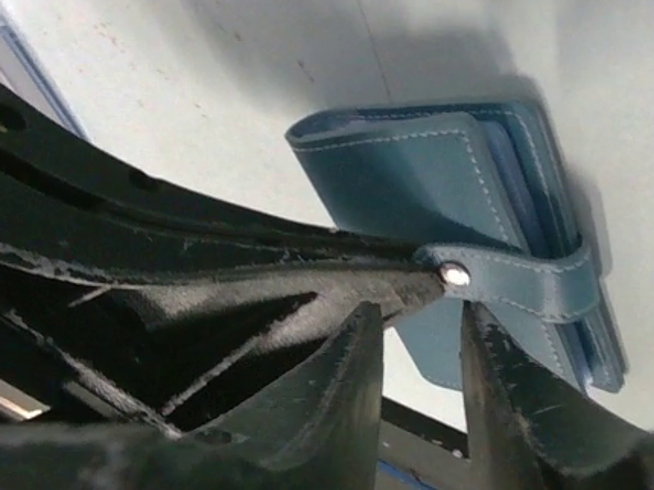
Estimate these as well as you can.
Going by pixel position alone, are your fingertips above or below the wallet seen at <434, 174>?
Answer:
Below
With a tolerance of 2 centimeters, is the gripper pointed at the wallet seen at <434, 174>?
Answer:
Yes
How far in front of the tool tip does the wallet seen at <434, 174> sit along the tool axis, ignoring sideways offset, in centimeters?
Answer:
3.5 centimeters
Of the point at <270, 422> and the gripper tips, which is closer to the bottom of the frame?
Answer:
The point at <270, 422>
